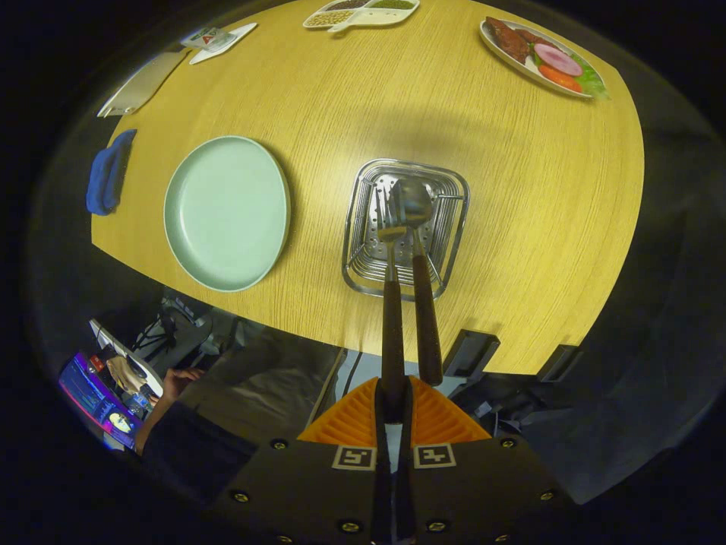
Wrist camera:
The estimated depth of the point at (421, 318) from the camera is 15.5cm.
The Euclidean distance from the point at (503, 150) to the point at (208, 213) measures 36.4cm.
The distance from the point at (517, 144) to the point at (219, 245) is 38.5cm.
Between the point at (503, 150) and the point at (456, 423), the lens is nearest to the point at (456, 423).
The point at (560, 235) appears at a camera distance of 22.4cm.
